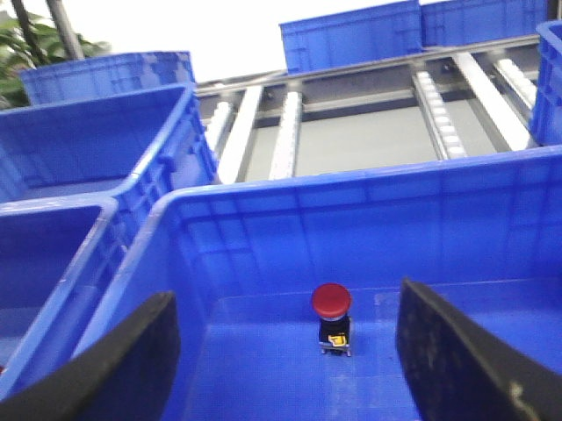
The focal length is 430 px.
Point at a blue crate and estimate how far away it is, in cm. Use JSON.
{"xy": [378, 32], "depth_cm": 135.0}
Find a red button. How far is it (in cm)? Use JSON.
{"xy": [330, 297], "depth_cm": 41.6}
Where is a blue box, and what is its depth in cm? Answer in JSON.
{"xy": [102, 76], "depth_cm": 151.5}
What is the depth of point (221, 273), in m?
0.514
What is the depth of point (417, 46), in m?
1.349
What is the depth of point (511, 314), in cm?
44.8
